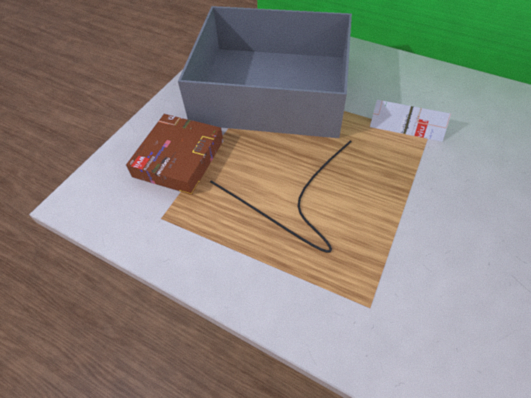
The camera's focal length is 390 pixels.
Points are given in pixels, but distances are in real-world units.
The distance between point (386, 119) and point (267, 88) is 24.1 centimeters.
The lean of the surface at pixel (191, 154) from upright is 90°.
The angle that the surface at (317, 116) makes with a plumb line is 0°.
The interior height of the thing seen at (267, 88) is 10.0 centimeters.
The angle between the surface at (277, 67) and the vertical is 90°.
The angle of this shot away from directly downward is 36°.
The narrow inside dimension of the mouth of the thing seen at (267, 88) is 24.3 centimeters.
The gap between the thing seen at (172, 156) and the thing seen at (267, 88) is 1.9 centimeters.
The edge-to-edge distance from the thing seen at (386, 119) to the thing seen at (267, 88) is 5.7 centimeters.
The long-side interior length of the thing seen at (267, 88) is 28.6 centimeters.
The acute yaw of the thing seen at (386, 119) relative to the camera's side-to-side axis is 19°.
